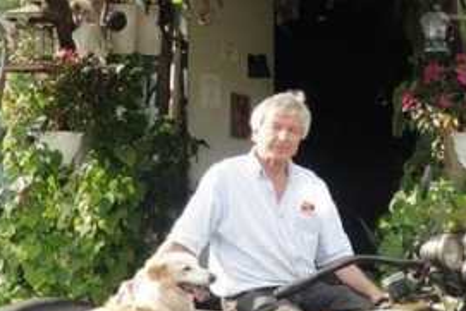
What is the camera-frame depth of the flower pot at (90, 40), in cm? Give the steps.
Edge pixels: (85, 21), (85, 56)
Real size across the line of sight ≈ 21.4 cm
Size in pixels = 56 − 21 = 35 px
Focal length ≈ 1200 px
Distance = focal length × real size / size in pixels = 1200 × 21.4 / 35 = 733.7 cm
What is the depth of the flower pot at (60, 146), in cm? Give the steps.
Edge pixels: (39, 142), (84, 142)
Real size across the line of sight ≈ 25.5 cm
Size in pixels = 84 − 39 = 45 px
Distance = focal length × real size / size in pixels = 1200 × 25.5 / 45 = 680.0 cm
